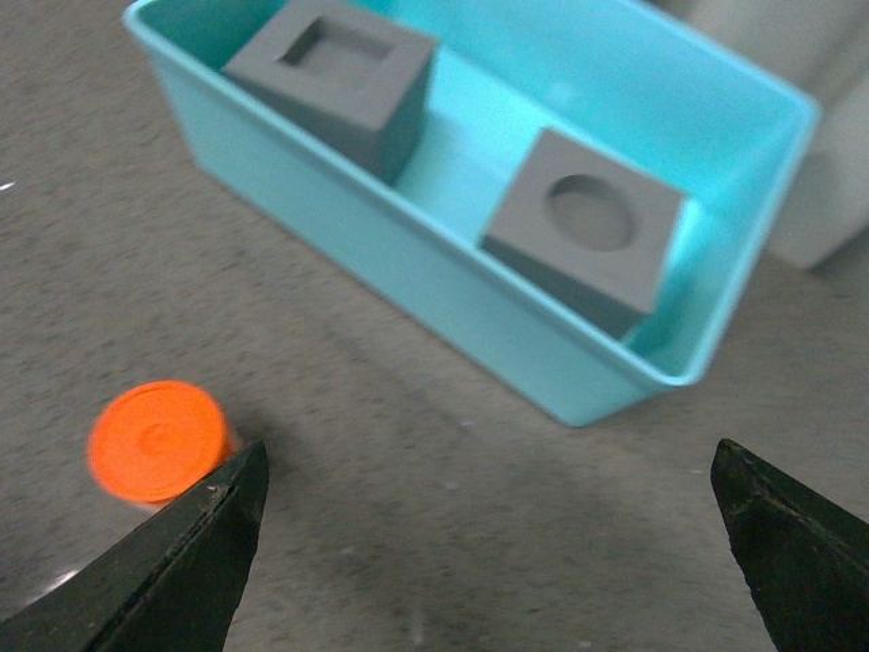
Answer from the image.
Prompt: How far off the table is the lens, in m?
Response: 0.284 m

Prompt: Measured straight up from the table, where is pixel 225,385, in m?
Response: 0.000 m

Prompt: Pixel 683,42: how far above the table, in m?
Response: 0.094 m

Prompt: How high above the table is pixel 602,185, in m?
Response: 0.077 m

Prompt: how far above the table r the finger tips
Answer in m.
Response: 0.187 m

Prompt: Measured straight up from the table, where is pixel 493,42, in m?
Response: 0.030 m

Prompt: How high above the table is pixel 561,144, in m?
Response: 0.079 m

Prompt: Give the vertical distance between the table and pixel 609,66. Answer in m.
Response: 0.059 m

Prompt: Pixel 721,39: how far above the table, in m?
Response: 0.097 m

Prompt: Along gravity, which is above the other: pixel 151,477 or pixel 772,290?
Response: pixel 151,477

